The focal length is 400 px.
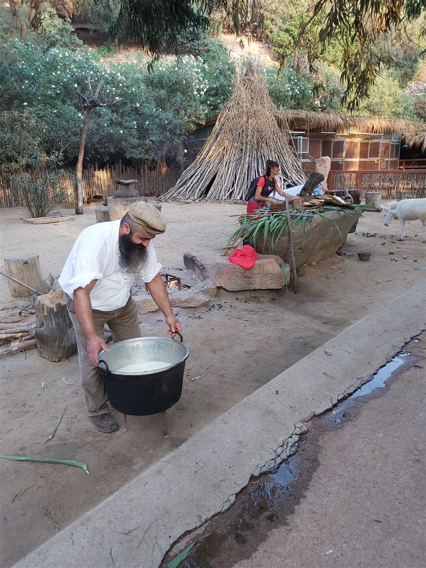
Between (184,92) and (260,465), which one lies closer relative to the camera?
(260,465)

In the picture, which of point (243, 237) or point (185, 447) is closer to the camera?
point (185, 447)

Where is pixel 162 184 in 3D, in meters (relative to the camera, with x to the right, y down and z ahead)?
(-2.15, -4.25, 17.14)

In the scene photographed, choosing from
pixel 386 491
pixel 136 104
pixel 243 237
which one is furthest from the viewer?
pixel 136 104

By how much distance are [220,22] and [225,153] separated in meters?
9.68

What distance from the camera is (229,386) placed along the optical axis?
319 cm

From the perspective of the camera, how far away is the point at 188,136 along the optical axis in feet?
57.2

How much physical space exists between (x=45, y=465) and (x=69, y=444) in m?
0.20

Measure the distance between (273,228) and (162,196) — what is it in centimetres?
1103

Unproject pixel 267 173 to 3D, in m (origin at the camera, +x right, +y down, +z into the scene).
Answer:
(0.86, -1.74, 6.27)

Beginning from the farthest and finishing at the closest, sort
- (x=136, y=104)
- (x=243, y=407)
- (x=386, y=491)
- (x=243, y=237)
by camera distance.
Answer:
(x=136, y=104)
(x=243, y=237)
(x=243, y=407)
(x=386, y=491)

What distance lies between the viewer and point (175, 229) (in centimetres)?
948

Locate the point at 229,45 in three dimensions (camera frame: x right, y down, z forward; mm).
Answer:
(1145, -16131, 27047)

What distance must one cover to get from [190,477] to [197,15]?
4867 mm

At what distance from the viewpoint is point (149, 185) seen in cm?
1678

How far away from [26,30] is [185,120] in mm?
12051

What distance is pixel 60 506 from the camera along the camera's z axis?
6.86 feet

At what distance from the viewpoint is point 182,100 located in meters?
16.2

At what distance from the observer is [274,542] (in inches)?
73.2

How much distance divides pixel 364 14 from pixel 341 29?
0.34 meters

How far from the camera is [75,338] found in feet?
11.8

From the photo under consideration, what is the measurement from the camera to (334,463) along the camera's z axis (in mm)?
2342

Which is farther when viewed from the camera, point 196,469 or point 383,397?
point 383,397
